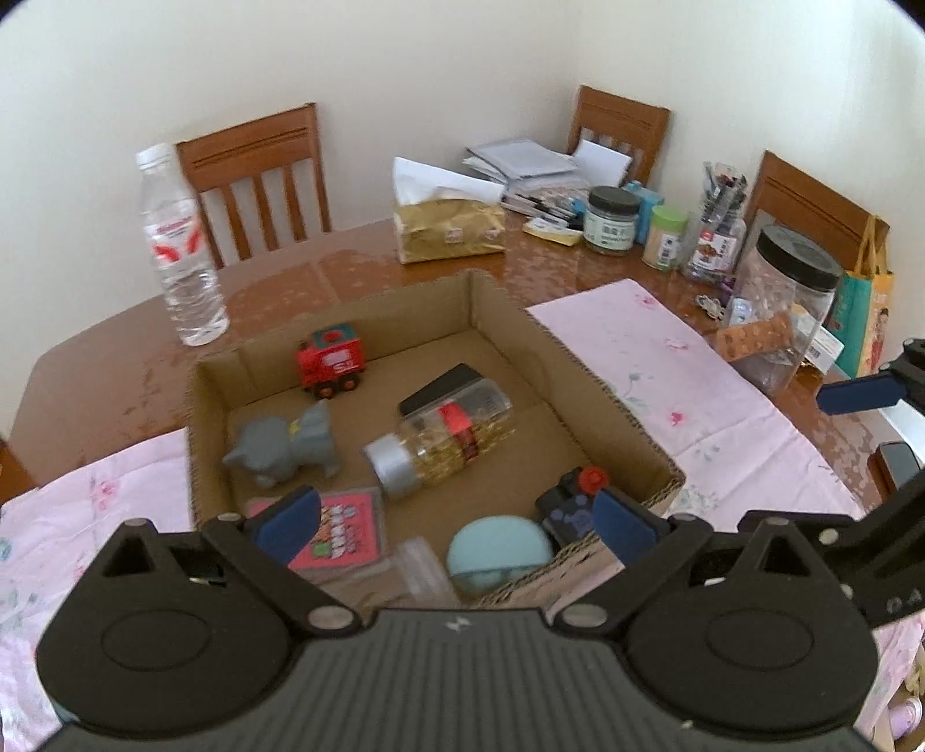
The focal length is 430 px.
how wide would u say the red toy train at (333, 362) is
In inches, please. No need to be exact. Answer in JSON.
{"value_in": 2}
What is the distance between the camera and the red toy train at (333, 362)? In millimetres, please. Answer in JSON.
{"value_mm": 312}
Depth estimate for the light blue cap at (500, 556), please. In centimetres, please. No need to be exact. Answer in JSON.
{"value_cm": 22}
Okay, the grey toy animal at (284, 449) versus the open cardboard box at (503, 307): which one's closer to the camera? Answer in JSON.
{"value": "grey toy animal"}
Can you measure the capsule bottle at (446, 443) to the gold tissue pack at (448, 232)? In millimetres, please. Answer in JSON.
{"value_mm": 320}
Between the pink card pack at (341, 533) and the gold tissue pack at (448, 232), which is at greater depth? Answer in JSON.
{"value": "gold tissue pack"}
